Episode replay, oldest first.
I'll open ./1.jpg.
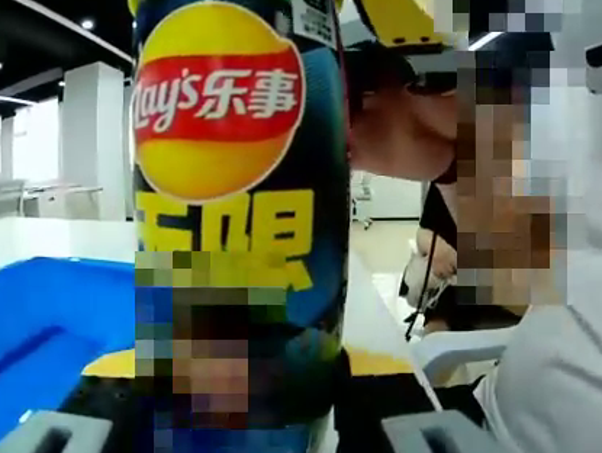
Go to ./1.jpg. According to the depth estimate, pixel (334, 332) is 79 mm from the camera.
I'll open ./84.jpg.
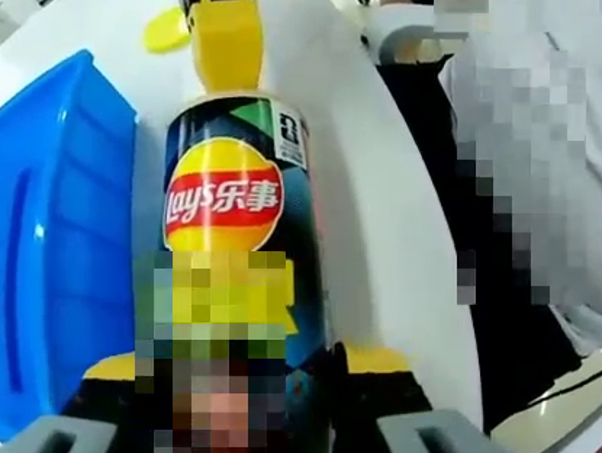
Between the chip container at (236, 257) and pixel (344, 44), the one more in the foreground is the chip container at (236, 257).
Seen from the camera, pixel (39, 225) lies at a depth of 90 mm.
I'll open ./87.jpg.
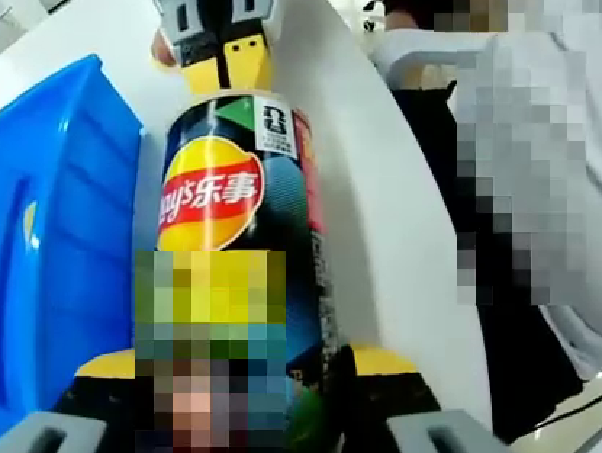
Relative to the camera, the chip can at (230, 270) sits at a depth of 79 mm.
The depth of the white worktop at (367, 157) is 167 mm.
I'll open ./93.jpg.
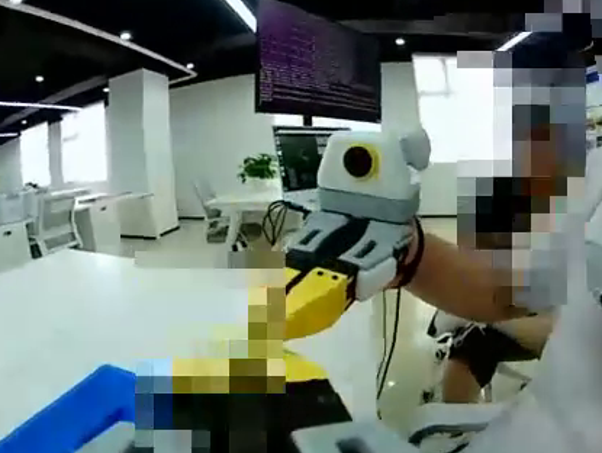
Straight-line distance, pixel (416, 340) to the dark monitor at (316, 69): 1575 mm.
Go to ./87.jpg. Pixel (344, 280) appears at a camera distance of 144 mm.
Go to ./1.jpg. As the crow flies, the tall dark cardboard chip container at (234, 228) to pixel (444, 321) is 870 mm.
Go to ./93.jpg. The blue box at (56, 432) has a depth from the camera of 190 mm.
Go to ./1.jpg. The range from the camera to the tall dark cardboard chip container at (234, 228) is 59 mm.
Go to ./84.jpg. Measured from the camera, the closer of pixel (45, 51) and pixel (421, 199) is pixel (421, 199).
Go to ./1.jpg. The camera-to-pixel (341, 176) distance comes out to 72 mm.
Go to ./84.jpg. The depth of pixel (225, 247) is 90 mm.
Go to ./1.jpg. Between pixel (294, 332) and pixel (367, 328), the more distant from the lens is pixel (367, 328).
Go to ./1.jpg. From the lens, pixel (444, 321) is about 769 mm away.
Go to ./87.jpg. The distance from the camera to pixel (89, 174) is 126 mm.
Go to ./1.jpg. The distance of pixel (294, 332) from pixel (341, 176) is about 38 mm.
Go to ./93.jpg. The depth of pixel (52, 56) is 2556 mm.
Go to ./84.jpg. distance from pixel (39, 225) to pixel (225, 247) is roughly 82 mm
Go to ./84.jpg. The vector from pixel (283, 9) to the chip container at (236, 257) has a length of 231 mm.
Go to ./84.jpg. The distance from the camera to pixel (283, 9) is 214 mm.
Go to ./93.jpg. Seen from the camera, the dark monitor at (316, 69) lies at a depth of 890 mm.
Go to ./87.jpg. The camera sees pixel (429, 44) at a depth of 315 mm.
